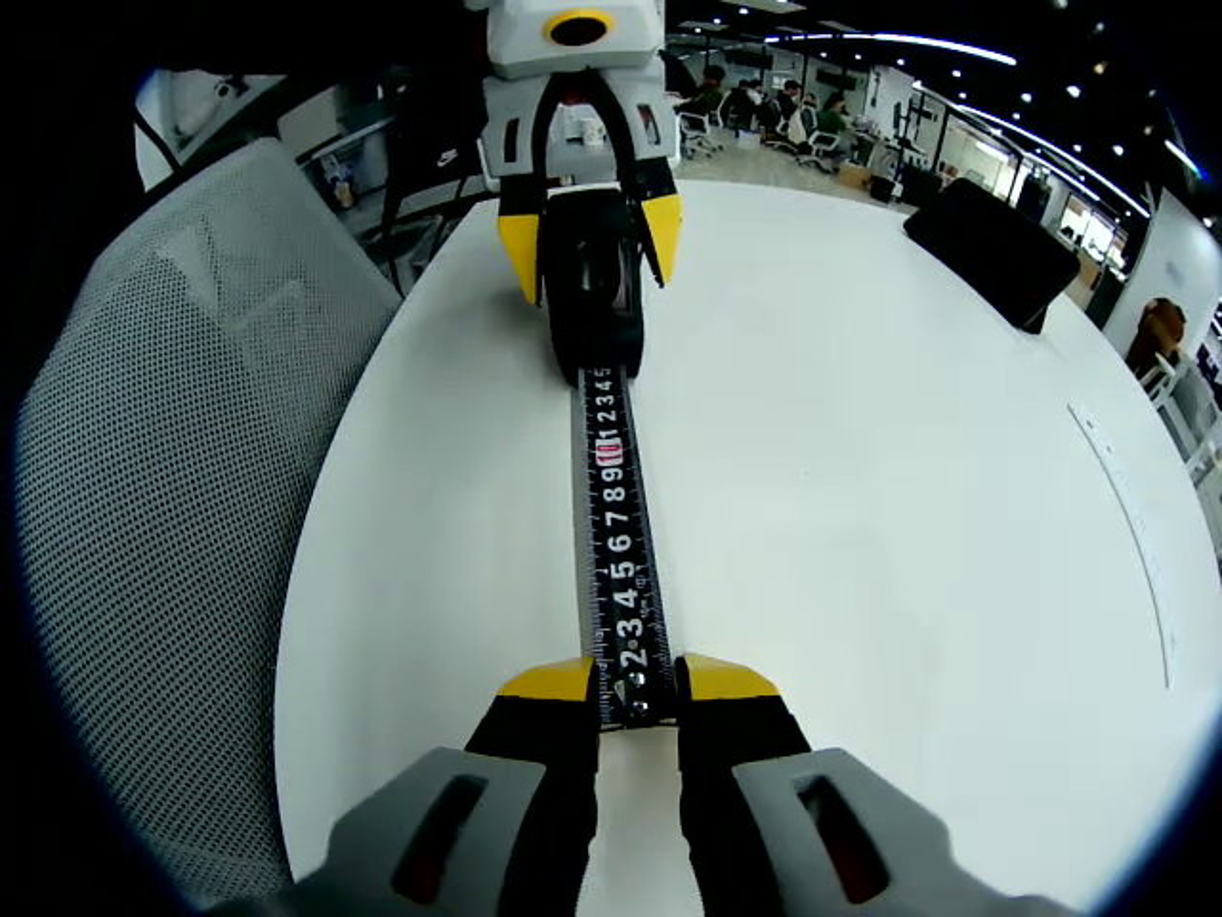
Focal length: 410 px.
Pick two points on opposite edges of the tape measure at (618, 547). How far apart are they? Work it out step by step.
Actual size ≈ 2.2 cm
Opposite edges: (589, 551), (652, 543)
Size in pixels = sqrt((652 - 589)^2 + (551 - 543)^2) = 64 px
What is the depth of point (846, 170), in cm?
298.7
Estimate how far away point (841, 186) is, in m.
3.016
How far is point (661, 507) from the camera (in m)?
0.161
